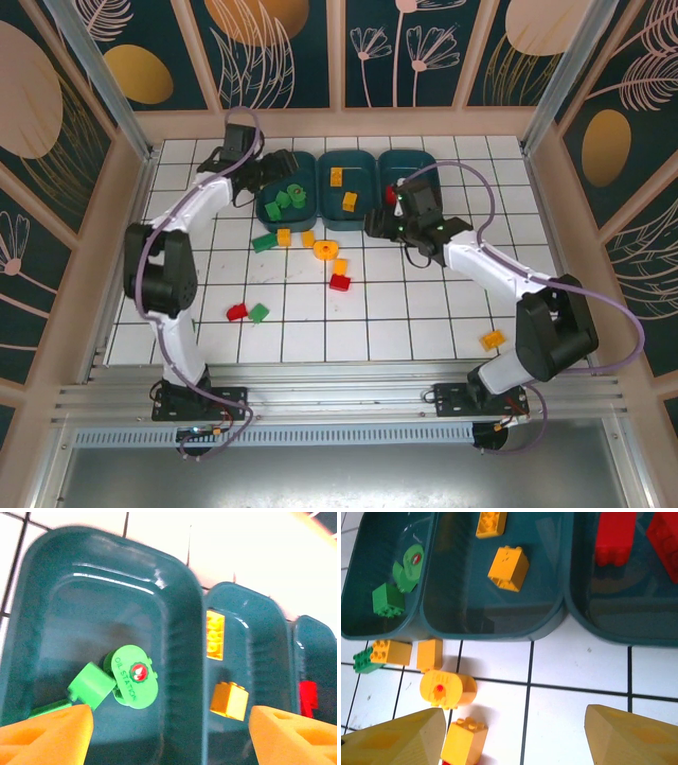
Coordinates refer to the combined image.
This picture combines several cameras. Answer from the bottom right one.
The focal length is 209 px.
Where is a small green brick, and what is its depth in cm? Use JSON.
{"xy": [362, 659], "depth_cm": 32.6}
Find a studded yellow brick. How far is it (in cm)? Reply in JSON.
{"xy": [463, 738], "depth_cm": 21.5}
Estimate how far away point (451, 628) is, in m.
0.259
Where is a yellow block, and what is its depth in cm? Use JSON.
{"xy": [391, 652], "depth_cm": 28.6}
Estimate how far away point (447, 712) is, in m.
0.267
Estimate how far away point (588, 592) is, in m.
0.223
